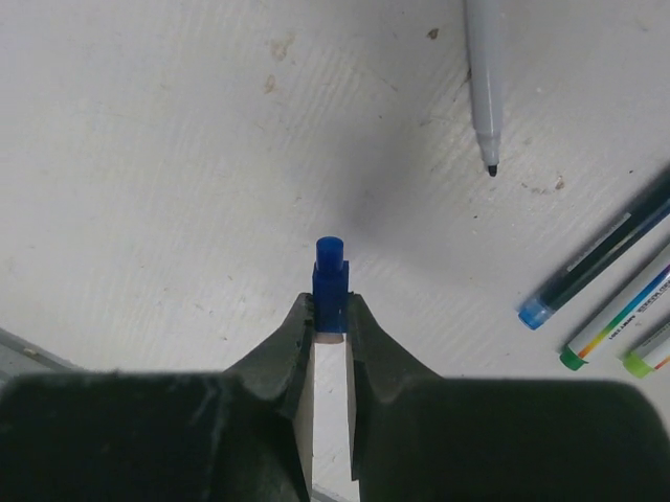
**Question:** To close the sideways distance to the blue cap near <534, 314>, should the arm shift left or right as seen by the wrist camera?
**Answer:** right

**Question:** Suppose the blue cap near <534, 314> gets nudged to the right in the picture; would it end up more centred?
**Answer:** no

